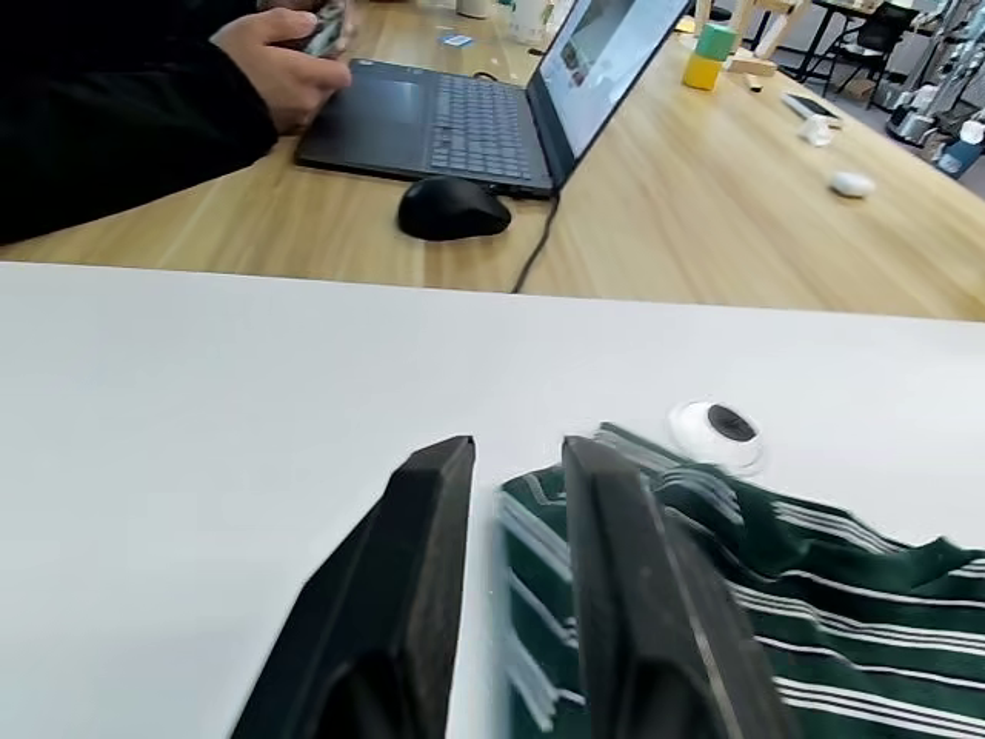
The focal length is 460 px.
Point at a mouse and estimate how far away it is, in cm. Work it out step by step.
Pixel: (442, 208)
Opposite edges: (399, 208), (505, 208)
Size in the image = 505 - 399 = 106 px
Real size ≈ 9.0 cm
Depth = focal length * real size / size in the image = 460 * 9.0 / 106 = 39.1 cm
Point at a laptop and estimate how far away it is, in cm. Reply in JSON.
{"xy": [405, 122], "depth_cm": 51.2}
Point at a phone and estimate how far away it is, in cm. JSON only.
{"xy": [798, 103], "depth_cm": 84.7}
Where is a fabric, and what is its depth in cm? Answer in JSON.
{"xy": [867, 619], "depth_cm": 20.9}
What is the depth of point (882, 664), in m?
0.199
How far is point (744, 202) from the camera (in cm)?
52.2
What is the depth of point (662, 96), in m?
0.754
